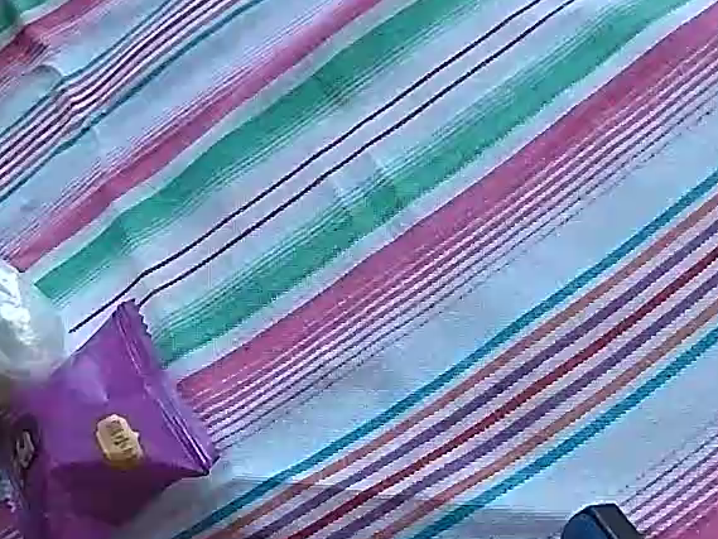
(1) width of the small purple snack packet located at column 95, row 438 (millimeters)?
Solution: 55 millimeters wide.
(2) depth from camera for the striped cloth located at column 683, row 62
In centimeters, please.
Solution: Estimated at 18.1 centimeters.
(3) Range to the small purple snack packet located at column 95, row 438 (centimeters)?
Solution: It's about 18.6 centimeters away.
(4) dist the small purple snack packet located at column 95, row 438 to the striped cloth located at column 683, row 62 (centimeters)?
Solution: Best guess: 18.4 centimeters.
